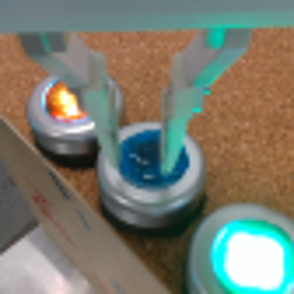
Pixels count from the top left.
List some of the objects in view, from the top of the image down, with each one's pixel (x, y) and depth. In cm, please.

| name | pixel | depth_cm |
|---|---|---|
| round silver push light | [57, 120] | 24.6 |
| round silver push light | [138, 194] | 20.9 |
| round silver push light | [243, 246] | 18.9 |
| cardboard box | [96, 250] | 35.6 |

